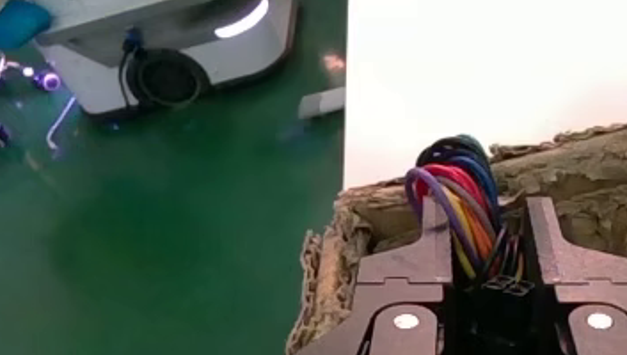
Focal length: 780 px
**Pick the nearer of the spot at [258, 327] and the spot at [622, 343].**
The spot at [622, 343]

**Is it the spot at [386, 27] or the spot at [301, 59] that's farther from the camera?**
The spot at [301, 59]

**Which is closest to the camera between the spot at [166, 260] and the spot at [84, 199]?**
The spot at [166, 260]

**what's the real distance the spot at [622, 343] to the spot at [386, 27]
A rough figure will do.**
Approx. 0.7 m

**Tell me the distance between the camera and the spot at [398, 110]. A rough figure will do.**
Approx. 0.7 m

